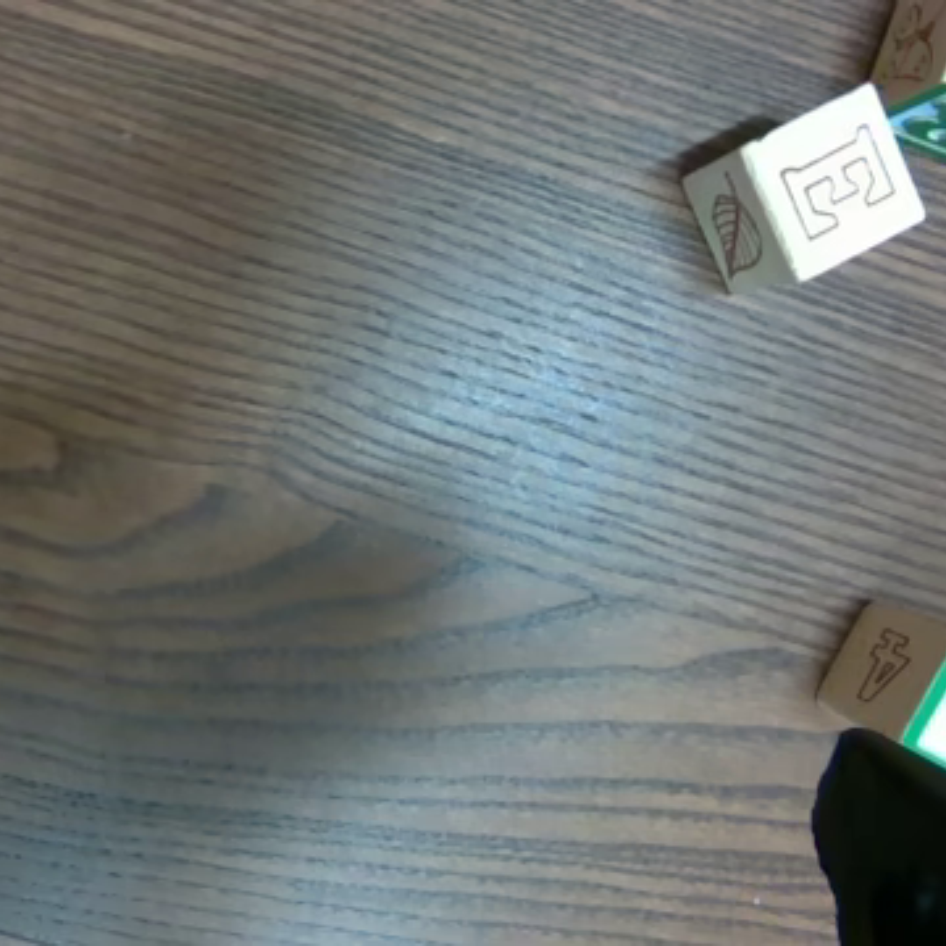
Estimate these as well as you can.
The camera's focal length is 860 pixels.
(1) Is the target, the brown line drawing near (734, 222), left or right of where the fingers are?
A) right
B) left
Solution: A)
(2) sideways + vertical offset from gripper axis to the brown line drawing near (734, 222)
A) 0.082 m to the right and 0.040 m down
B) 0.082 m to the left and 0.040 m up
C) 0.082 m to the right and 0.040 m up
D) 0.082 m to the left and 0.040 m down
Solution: C)
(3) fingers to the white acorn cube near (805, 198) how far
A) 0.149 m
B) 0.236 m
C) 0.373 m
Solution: A)
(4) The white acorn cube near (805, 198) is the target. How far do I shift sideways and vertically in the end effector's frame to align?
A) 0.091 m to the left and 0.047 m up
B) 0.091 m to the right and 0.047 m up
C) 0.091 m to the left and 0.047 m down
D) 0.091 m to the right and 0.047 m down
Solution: B)
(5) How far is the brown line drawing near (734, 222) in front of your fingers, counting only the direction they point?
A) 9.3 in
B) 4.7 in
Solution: B)
